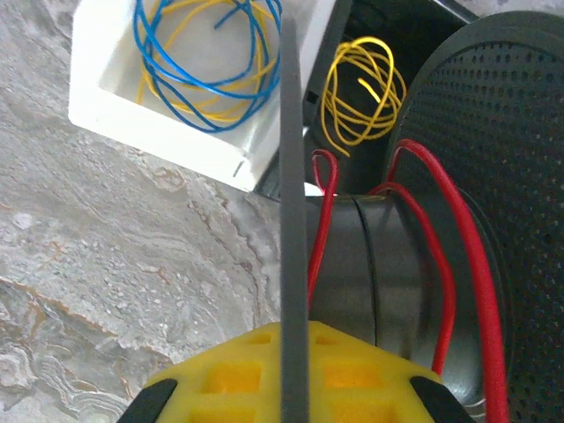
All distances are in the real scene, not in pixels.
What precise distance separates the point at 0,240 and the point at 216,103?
16.7 centimetres

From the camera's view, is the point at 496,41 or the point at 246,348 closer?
the point at 246,348

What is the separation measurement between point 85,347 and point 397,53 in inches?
13.14

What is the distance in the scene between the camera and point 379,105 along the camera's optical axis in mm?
278

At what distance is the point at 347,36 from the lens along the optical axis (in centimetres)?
29.9

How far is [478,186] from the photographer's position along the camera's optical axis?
4.63 inches

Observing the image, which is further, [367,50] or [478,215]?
[367,50]

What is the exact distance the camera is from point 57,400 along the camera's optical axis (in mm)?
220

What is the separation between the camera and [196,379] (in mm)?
65

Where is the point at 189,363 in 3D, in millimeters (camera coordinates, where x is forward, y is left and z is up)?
(70, 20, -31)

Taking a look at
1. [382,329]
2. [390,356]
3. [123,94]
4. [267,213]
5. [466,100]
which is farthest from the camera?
[267,213]

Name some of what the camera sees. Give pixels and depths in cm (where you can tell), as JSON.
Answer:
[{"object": "white square box", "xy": [151, 132], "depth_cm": 20.9}, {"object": "black perforated round spool", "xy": [493, 132], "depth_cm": 11.2}, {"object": "worktop", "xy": [107, 248], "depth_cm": 23.5}, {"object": "thin red wire", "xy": [476, 274]}]

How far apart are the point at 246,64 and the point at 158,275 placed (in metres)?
0.174

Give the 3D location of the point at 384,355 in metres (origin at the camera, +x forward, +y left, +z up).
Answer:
(0.071, -0.020, -0.030)

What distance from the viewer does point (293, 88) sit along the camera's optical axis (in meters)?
0.067

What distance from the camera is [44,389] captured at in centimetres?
21.8

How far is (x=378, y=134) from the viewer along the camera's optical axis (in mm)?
297

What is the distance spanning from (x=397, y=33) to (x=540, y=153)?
0.231 meters
